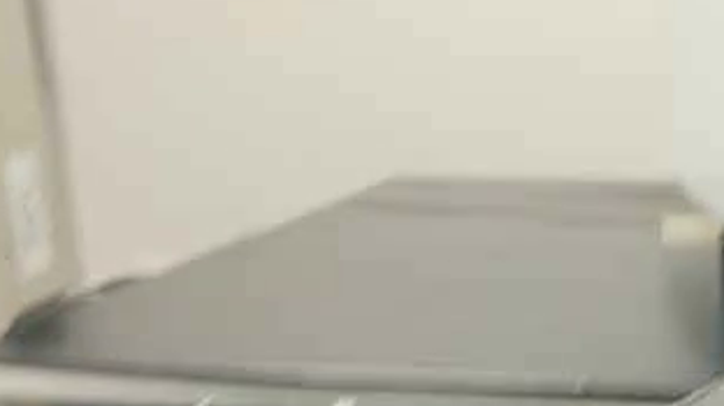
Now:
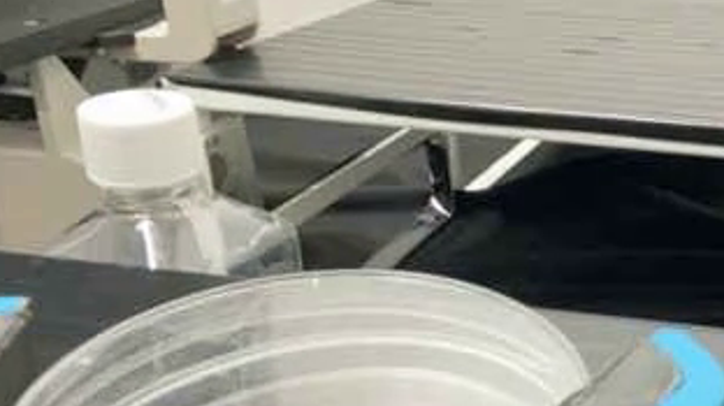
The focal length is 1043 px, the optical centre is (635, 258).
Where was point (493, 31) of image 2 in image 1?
[325, 282]
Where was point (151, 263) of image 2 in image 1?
out of view
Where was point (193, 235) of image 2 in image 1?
out of view
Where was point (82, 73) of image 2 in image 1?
out of view
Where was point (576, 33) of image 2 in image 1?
[412, 281]
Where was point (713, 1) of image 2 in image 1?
[551, 239]
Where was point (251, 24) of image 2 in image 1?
[58, 291]
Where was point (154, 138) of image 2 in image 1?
out of view
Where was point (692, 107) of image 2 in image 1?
[530, 361]
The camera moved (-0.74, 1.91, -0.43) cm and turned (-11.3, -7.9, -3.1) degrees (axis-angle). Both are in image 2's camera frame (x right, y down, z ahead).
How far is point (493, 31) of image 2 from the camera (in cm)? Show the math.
Match in image 1: (325, 282)
Lens distortion: small
With the camera's turn undone = (325, 282) rotated by (11.3, 7.9, 3.1) degrees = (478, 64)
Parallax in y = 64 − 31 = 33 px
Pixels from centre = 64 − 258 = -194 px
Depth = (focal length × move down − pixels from centre × move ahead) / parallax = (1043 × 1.91 − (-194) × (-0.43)) / 33 = (1992.13 − 83.42) / 33 = 1908.71 / 33 = 57.8 cm
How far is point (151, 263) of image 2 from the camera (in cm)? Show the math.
Match in image 1: out of view, so can't triangulate
Estimated depth ≈ 38.8 cm
